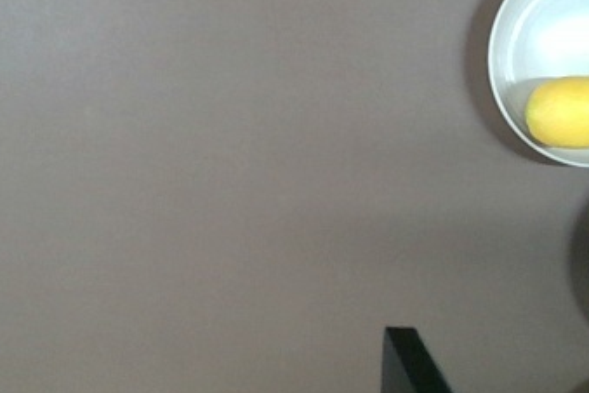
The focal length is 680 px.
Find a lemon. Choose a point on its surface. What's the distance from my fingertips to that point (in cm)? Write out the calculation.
Where the fingertips would meet: pixel (185, 359), depth ≈ 16.4 cm
Lemon: pixel (575, 113), depth ≈ 55.2 cm
Forward = object depth - fingertip depth = 55.2 - 16.4 = 38.8 cm
Right of the fingertips ≈ 29.7 cm
Down from the fingertips ≈ -5.5 cm
Total distance = √(forward² + right² + down²) = √(38.8² + 29.7² + (-5.5)²) = 49.2 cm
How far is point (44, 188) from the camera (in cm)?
61.6
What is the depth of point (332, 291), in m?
0.624
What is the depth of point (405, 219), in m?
0.620
